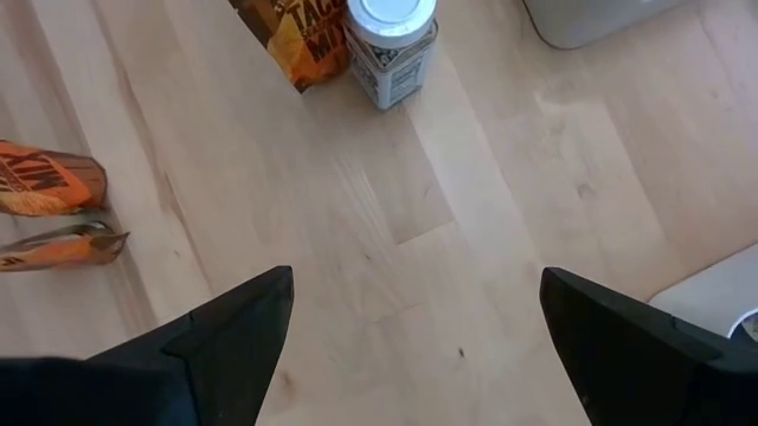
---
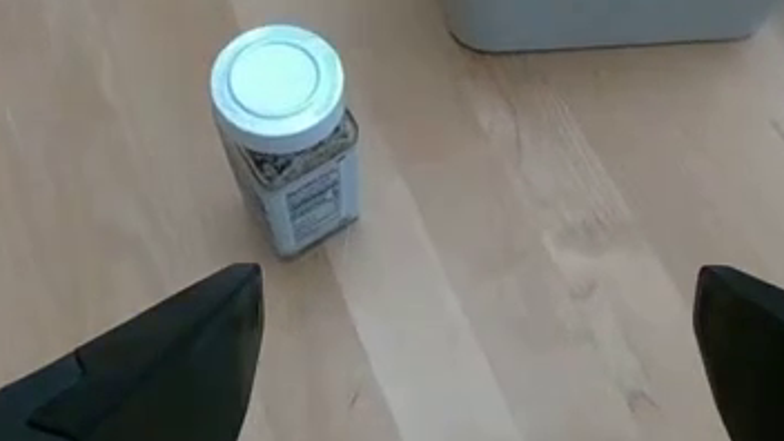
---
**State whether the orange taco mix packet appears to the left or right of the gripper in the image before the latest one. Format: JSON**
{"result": "left"}

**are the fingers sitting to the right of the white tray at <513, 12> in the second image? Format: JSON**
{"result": false}

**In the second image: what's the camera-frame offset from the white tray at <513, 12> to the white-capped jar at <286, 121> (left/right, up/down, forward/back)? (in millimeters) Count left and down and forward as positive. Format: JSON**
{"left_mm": 89, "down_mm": 59, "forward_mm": -108}

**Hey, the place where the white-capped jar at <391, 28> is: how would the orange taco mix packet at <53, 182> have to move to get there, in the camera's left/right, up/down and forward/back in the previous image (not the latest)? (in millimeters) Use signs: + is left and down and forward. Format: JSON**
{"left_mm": -216, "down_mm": -70, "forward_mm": -60}

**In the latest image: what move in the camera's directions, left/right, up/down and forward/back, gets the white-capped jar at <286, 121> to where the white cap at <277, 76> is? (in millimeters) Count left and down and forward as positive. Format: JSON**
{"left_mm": 4, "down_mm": -15, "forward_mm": 6}

